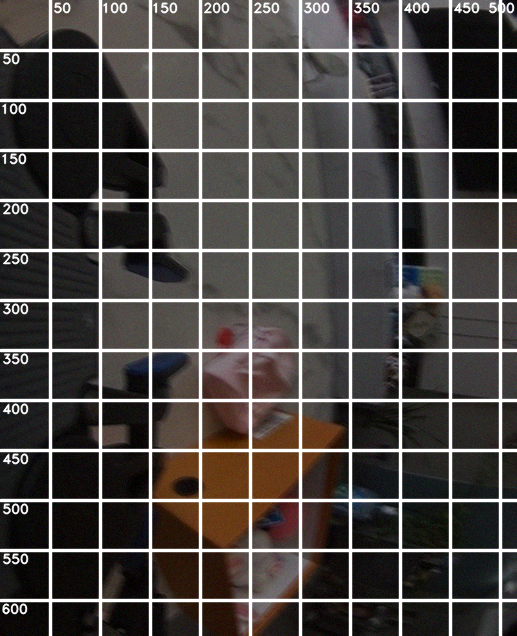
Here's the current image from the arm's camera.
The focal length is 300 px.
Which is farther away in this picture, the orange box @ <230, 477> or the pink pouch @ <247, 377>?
pink pouch
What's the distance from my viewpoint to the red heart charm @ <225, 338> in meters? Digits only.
0.320
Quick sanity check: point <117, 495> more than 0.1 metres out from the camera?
no
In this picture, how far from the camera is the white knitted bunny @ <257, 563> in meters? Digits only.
0.244
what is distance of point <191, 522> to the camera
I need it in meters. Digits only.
0.186
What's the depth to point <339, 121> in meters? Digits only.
1.256
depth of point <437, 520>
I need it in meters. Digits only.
1.632
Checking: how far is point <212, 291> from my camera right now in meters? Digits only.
0.307
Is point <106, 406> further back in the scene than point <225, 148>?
no
